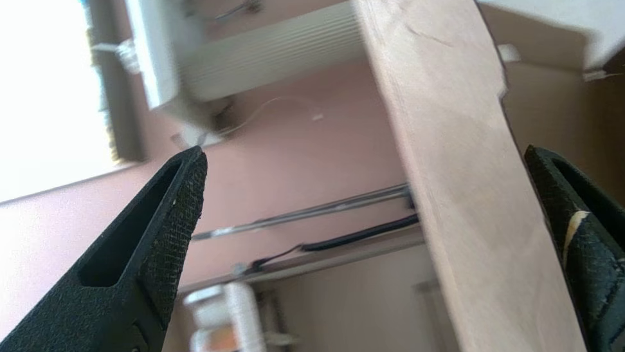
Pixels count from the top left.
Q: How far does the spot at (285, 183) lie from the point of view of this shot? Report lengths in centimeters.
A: 126.8
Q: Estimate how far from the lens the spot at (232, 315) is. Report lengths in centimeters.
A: 101.7
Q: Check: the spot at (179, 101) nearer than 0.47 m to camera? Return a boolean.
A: false
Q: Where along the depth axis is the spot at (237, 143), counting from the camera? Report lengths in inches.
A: 51.1
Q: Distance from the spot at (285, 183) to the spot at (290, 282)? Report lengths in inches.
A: 11.8
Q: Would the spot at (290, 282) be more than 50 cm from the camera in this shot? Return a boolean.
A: true
